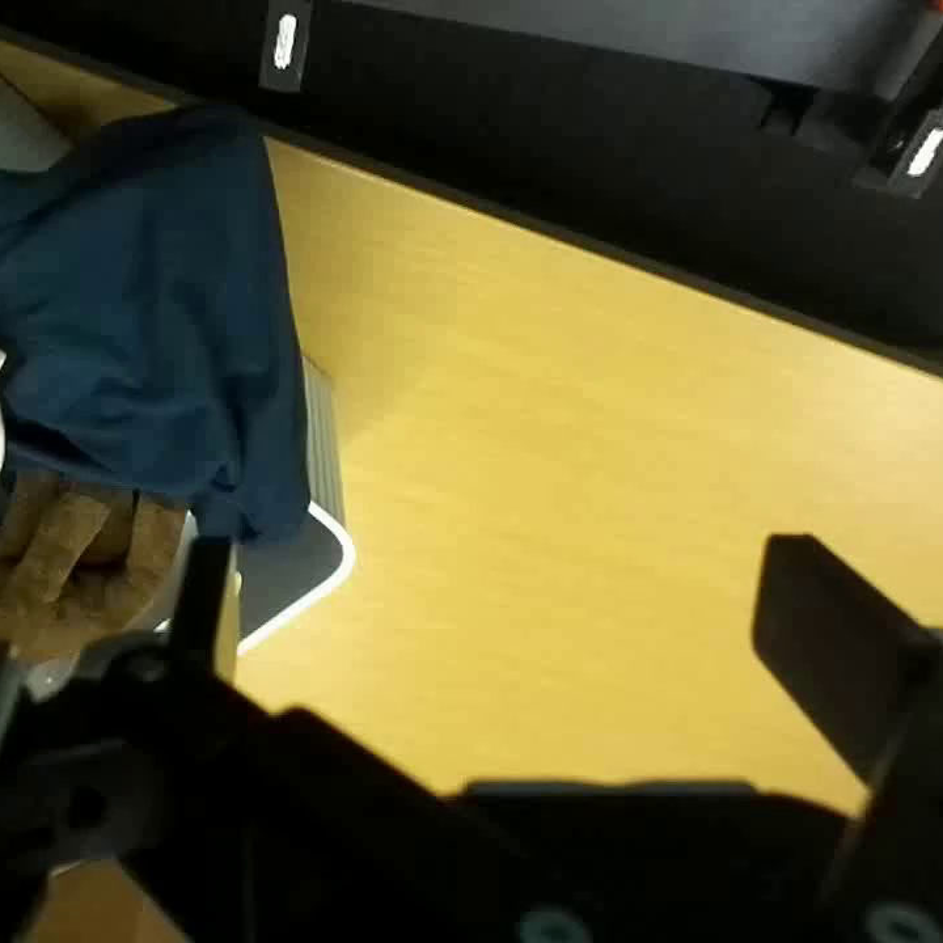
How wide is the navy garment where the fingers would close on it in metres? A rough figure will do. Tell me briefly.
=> 0.12 m, roughly.
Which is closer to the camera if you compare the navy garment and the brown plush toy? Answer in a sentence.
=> It's the navy garment.
